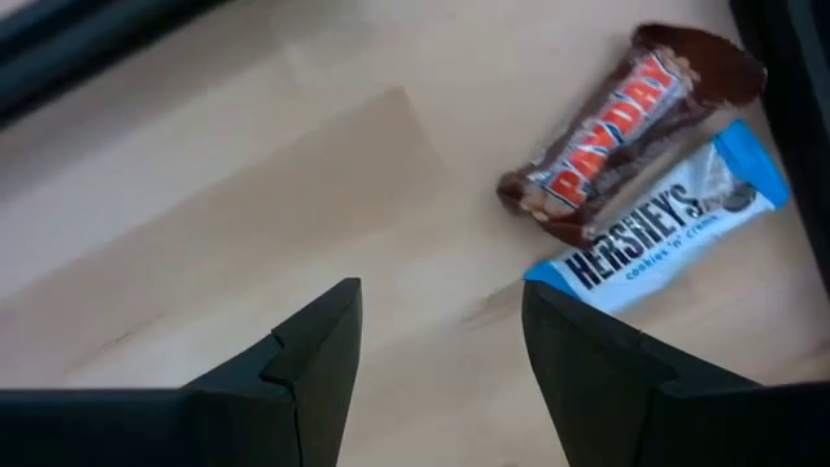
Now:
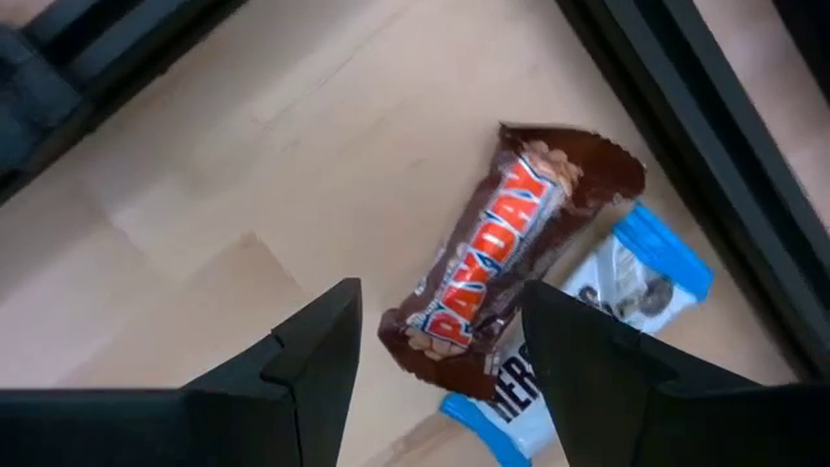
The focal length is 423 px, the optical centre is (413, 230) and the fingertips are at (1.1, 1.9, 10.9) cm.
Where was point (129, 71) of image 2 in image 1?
out of view
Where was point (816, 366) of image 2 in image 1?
out of view
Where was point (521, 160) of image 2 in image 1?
[654, 55]
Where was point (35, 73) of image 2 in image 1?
out of view
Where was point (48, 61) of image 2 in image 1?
out of view
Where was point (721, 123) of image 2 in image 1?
out of view
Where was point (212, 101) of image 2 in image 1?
out of view
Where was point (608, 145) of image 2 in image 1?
[734, 51]
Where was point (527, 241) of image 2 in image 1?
[651, 120]
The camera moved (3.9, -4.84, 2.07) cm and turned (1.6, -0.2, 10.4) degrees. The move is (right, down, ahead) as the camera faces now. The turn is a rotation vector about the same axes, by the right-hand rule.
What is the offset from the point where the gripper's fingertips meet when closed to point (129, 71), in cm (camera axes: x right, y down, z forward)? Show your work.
Match in image 1: out of view, so can't triangulate
Depth by eye ≈ 11.4 cm
Right of the camera = (x − centre x) × depth ÷ focal length = (129 − 413) × 11.4 ÷ 423 = -7.7 cm
Down from the camera = (y − centre y) × depth ÷ focal length = (71 − 230) × 11.4 ÷ 423 = -4.3 cm
Offset = (right, down, depth) − fingertips = (-7.7, -4.3, 11.4) − (1.1, 1.9, 10.9) = (-8.8, -6.2, 0.5) cm
If I closed now, would that point be between the fingertips? no
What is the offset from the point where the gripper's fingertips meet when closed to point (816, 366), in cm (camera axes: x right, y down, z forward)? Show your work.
Match in image 1: out of view, so can't triangulate
Depth by eye ≈ 13.9 cm
Right of the camera ≈ 13.4 cm
Down from the camera ≈ 4.5 cm
Offset = (right, down, depth) − fingertips = (13.4, 4.5, 13.9) − (1.1, 1.9, 10.9) = (12.3, 2.6, 3.0) cm
If I closed now, would that point be between the fingertips? no
